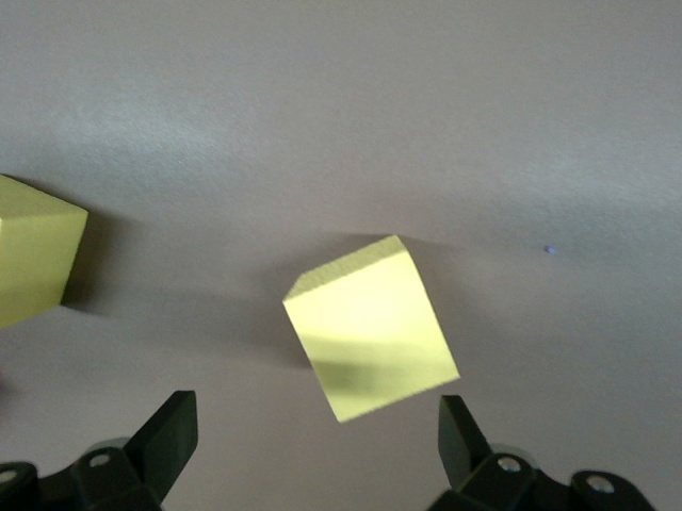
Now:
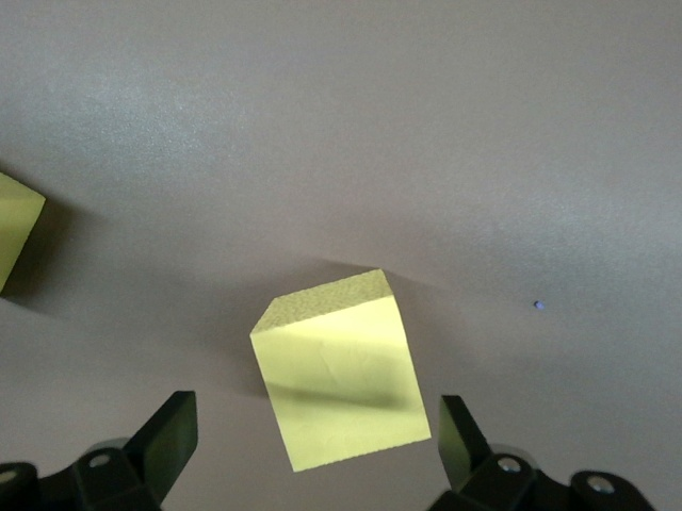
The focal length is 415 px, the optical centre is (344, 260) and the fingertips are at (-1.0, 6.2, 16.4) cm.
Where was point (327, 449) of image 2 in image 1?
[366, 399]
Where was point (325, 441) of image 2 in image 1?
[363, 391]
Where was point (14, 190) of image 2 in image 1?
[60, 207]
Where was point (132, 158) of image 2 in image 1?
[158, 164]
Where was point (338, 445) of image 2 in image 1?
[375, 394]
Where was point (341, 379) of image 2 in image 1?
[370, 334]
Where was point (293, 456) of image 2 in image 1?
[336, 408]
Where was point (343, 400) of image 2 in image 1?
[374, 353]
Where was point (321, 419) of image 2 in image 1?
[357, 372]
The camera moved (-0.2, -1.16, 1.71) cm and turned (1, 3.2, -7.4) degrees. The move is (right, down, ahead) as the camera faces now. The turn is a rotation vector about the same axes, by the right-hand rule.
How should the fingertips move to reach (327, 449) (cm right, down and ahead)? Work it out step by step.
Match in image 1: (366, 399)
Lens distortion: small
Without the rotation = (366, 399) rotated by (-1, -3.2, 7.4) degrees = (324, 407)
Disparity in y = 407 − 449 = -42 px
Pixels from centre = 407 − 260 = 147 px
Depth = (focal length × move down − pixels from centre × move ahead) / disparity = (415 × (-1.16) − 147 × 1.71) / (-42) = (-481.4 − 251.37) / (-42) = -732.77 / (-42) = 17.4 cm
Right of the camera = (x − centre x) × depth / focal length = (327 − 344) × 17.4 / 415 = -0.7 cm
Down from the camera = (y − centre y) × depth / focal length = (449 − 260) × 17.4 / 415 = 7.9 cm
From the fingertips = (right, down, depth) − fingertips = (-0.7, 7.9, 17.4) − (-1.0, 6.2, 16.4) = (0.3, 1.7, 1.0) cm
Would the fingertips close on that exact spot? no
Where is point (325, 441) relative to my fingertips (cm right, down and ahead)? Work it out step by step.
Match in image 1: (363, 391)
Lens distortion: small
Without the rotation = (363, 391) rotated by (-1, -3.2, 7.4) degrees = (322, 399)
Disparity in y = 399 − 441 = -42 px
Pixels from centre = 399 − 260 = 139 px
Depth = (focal length × move down − pixels from centre × move ahead) / disparity = (415 × (-1.16) − 139 × 1.71) / (-42) = (-481.4 − 237.69) / (-42) = -719.09 / (-42) = 17.1 cm
Right of the camera = (x − centre x) × depth / focal length = (325 − 344) × 17.1 / 415 = -0.8 cm
Down from the camera = (y − centre y) × depth / focal length = (441 − 260) × 17.1 / 415 = 7.5 cm
From the fingertips = (right, down, depth) − fingertips = (-0.8, 7.5, 17.1) − (-1.0, 6.2, 16.4) = (0.2, 1.3, 0.7) cm
Would the fingertips close on that exact spot? maybe
